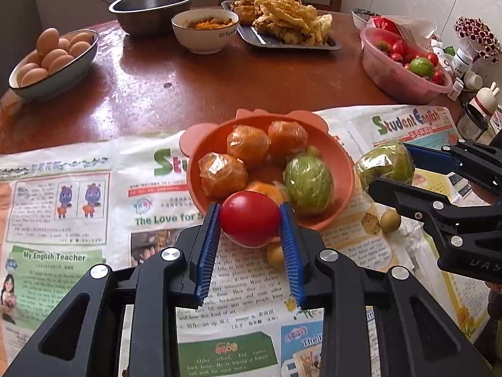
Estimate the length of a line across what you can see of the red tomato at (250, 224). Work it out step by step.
Physical size ≈ 2.8 cm
Opposite edges: (250, 190), (250, 248)
Size in the image = 248 − 190 = 58 px
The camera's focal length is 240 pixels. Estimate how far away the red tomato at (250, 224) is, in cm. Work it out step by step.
Distance = focal length × physical size ÷ size in the image = 240 × 2.8 ÷ 58 = 11.6 cm
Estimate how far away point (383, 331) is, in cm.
5.2
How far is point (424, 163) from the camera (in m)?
0.156
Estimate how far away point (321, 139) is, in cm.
25.1
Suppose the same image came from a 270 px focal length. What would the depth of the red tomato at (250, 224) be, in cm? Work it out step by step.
Distance = focal length × physical size ÷ size in the image = 270 × 2.8 ÷ 58 = 13.0 cm
